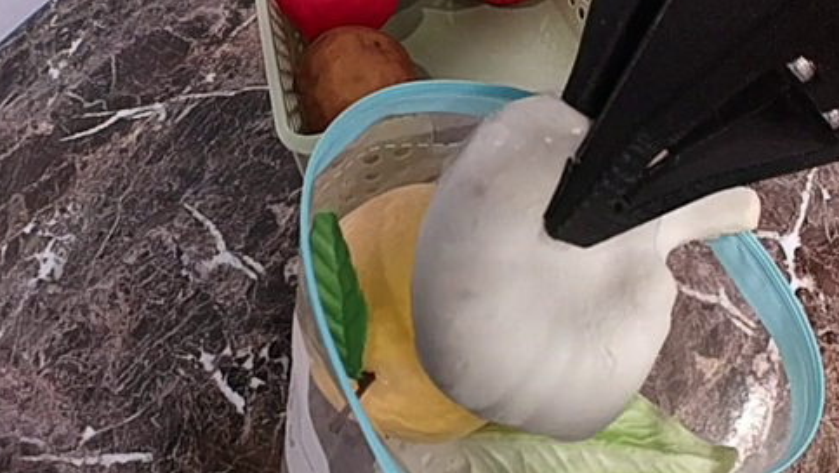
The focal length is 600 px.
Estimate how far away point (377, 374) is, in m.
0.15
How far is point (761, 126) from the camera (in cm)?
10.6
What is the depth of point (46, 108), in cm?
35.6
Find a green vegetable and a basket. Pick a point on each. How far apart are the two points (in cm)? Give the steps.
Green vegetable: pixel (339, 286), depth ≈ 14.1 cm
Basket: pixel (459, 39), depth ≈ 37.5 cm
Difference in the image plane ≈ 16.6 cm
Depth difference = 37.5 - 14.1 = 23.4 cm
Straight-line distance = sqrt(difference in the image plane^2 + depth difference^2) = sqrt(16.6^2 + 23.4^2) = 28.7 cm
